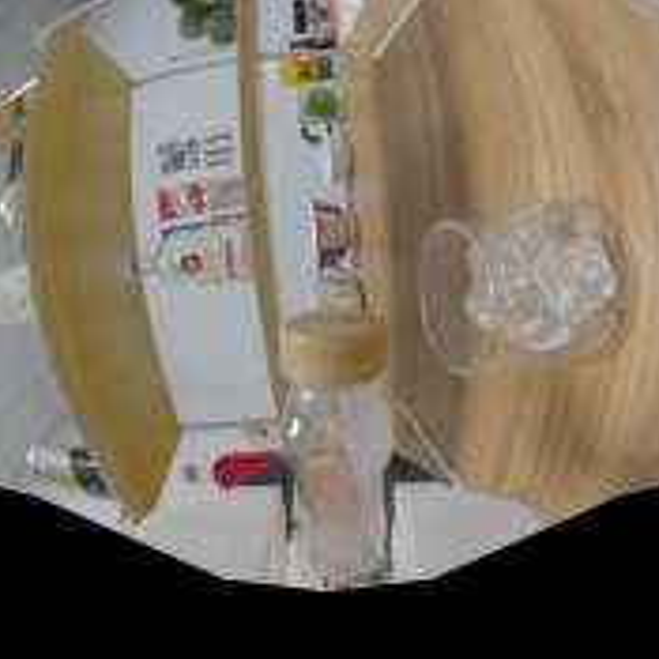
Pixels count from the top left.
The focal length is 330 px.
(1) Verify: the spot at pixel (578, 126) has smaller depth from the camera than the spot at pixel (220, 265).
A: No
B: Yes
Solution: B
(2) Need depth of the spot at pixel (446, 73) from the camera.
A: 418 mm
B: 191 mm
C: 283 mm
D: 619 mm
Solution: B
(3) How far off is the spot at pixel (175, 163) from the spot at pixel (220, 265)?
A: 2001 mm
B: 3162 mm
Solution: A
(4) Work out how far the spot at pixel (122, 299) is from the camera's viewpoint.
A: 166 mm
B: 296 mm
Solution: B
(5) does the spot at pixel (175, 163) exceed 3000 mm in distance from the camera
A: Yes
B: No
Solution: B
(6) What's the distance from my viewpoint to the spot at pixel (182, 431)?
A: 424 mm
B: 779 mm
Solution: A
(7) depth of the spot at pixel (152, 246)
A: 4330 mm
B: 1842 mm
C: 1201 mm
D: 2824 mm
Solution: B
